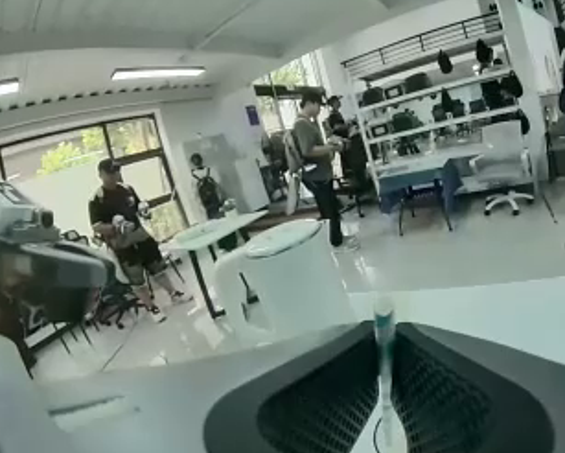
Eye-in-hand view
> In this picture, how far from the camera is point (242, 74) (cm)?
473.8
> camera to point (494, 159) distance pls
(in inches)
82.9
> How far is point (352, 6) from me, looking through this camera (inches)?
116.6
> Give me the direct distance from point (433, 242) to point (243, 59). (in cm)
414.0
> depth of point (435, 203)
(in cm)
303.9
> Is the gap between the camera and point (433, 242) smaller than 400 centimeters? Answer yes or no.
yes
